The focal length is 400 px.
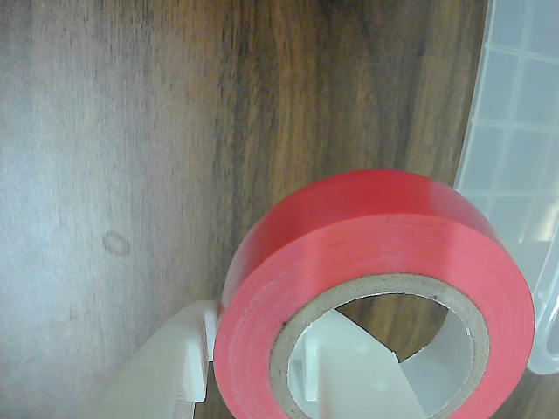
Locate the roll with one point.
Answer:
(367, 253)

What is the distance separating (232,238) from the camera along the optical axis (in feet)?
0.695

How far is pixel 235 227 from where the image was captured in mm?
210
